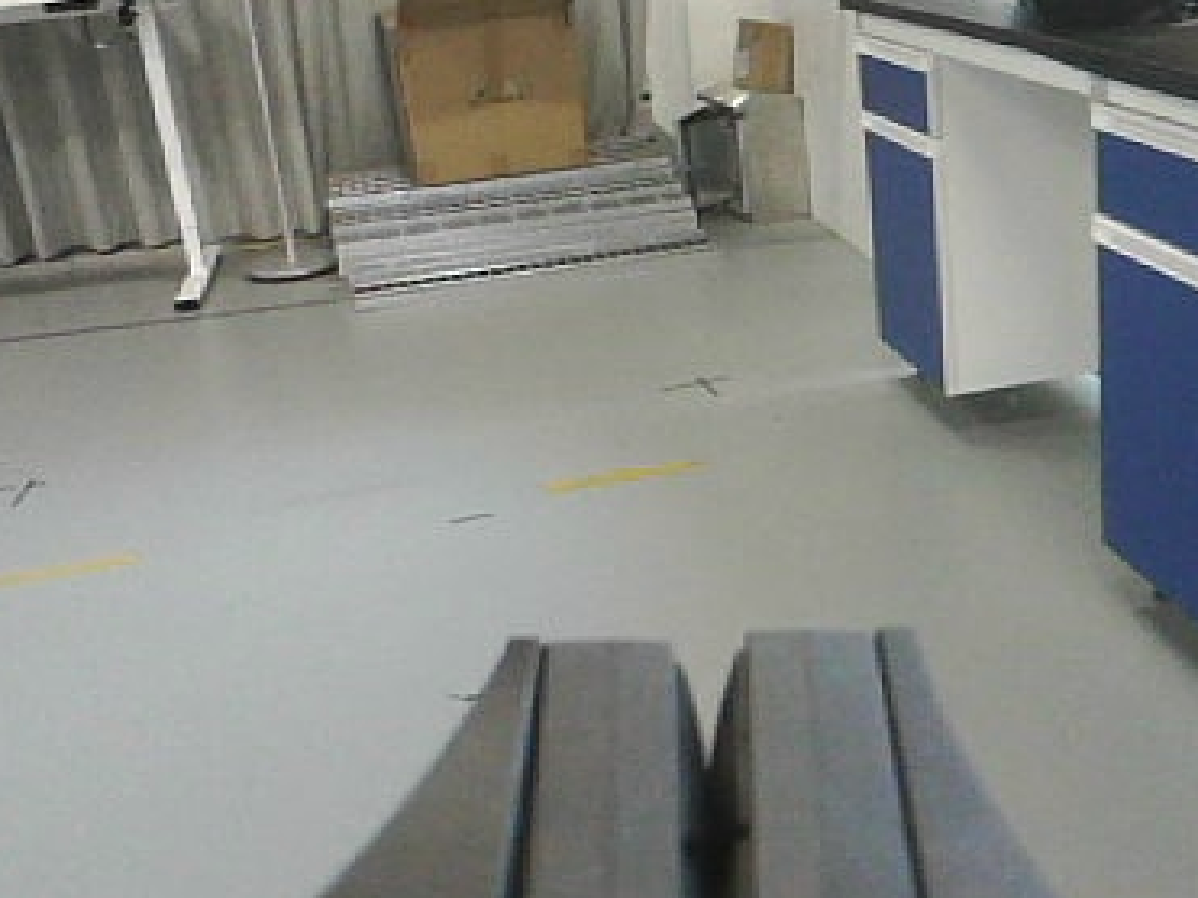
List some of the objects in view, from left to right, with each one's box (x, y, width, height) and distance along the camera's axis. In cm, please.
metal platform: [329, 152, 375, 155]; 418.2 cm
blue and white cabinet: [856, 19, 239, 375]; 266.5 cm

